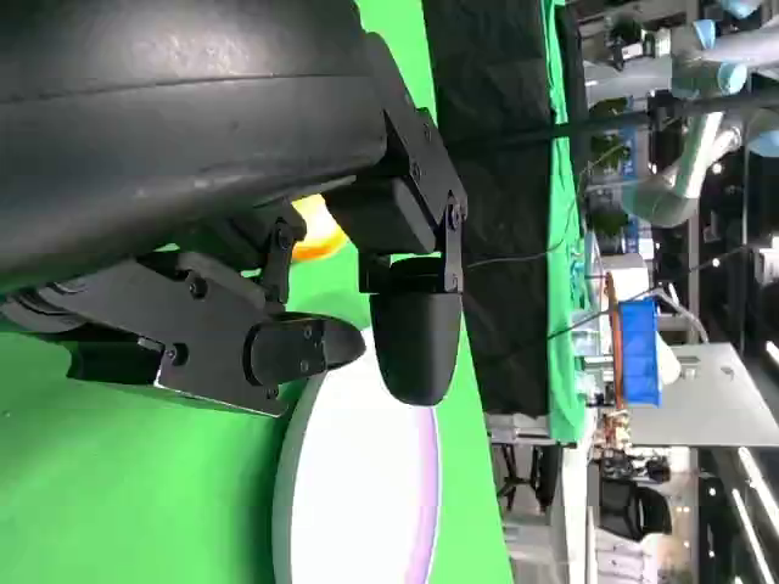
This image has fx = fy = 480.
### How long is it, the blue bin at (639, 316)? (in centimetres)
23.1cm

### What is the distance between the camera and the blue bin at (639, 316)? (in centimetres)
108.1cm

